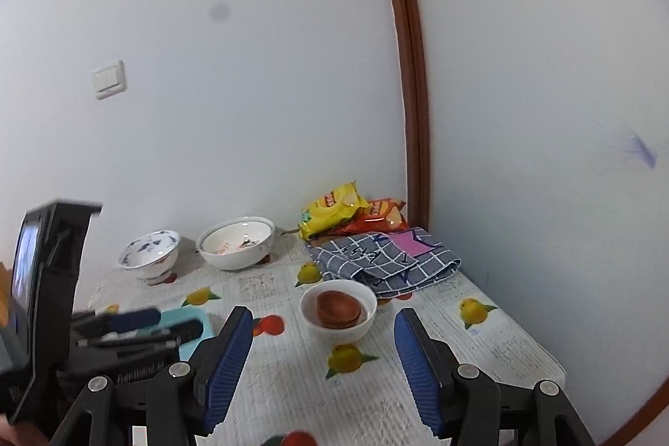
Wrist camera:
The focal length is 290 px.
Q1. How broad is the white bowl at <330, 335>?
A1. 117 mm

Q2. Next, the distance between the white bowl at <330, 335> and the brown bowl at <337, 310>.
A2. 59 mm

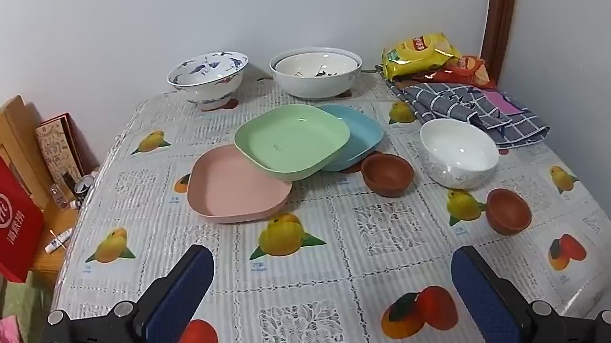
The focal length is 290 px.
Q3. Next, the distance between the cloth at <512, 126> and the small cup at <388, 173>.
A3. 304 mm

